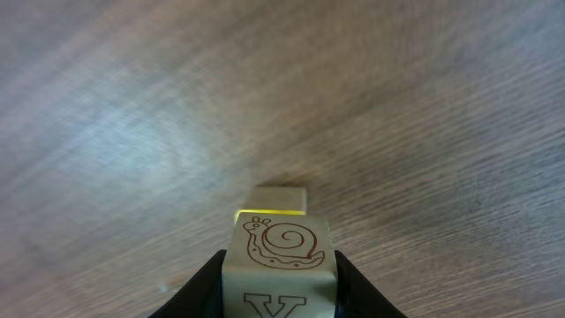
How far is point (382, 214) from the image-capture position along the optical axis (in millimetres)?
151

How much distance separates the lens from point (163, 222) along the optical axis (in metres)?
0.167

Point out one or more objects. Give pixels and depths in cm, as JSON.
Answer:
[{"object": "pale wooden cube", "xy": [282, 256], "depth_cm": 8.0}, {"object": "yellow-edged cube", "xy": [282, 199], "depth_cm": 14.0}]

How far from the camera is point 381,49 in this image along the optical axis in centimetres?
13.3

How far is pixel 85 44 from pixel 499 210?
230 mm

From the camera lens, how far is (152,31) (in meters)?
0.142

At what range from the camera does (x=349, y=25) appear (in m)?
0.132

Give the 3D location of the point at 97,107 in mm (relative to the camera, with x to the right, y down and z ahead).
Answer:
(-99, -28, 155)

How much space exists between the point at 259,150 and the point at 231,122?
0.80 inches

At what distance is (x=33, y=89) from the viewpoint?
15.7 cm

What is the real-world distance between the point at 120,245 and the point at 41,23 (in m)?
0.129

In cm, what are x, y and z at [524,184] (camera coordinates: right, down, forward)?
(12.2, 1.3, 14.1)

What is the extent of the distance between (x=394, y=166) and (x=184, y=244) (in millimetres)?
126

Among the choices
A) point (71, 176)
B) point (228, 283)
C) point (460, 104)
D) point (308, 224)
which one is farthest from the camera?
point (71, 176)

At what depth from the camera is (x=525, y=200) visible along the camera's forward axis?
5.61 inches

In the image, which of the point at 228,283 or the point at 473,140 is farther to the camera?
the point at 473,140

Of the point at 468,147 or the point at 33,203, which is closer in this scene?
the point at 468,147

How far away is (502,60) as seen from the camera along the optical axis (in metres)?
0.129
